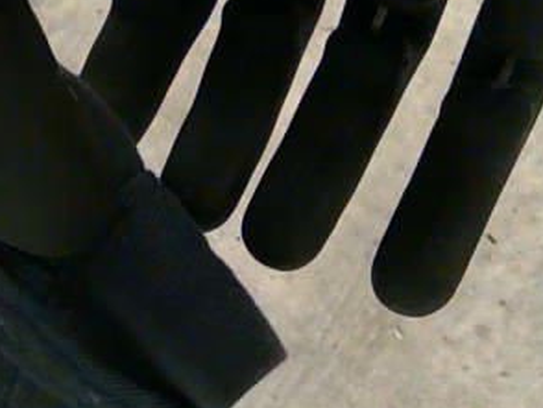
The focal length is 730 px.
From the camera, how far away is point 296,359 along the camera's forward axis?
0.69 m

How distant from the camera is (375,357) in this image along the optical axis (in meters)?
0.66

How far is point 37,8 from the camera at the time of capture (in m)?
0.93

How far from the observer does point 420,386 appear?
640mm

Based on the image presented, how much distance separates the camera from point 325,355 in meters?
0.68

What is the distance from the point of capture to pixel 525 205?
0.64 meters

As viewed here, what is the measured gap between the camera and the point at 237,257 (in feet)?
2.42
